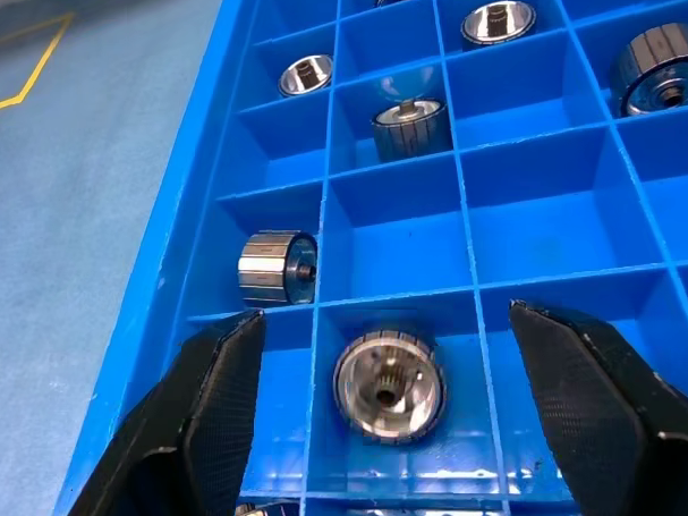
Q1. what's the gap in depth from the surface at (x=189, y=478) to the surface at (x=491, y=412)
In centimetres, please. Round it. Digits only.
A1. 5

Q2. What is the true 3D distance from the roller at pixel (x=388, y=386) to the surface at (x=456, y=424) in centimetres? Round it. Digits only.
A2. 3

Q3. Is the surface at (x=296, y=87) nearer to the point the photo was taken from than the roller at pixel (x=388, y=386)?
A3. Nope.

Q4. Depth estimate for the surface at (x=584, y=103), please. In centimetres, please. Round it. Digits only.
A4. 17

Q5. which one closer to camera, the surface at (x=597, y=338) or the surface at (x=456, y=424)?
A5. surface at (x=597, y=338)

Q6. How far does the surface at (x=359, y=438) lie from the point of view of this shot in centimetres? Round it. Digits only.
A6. 15

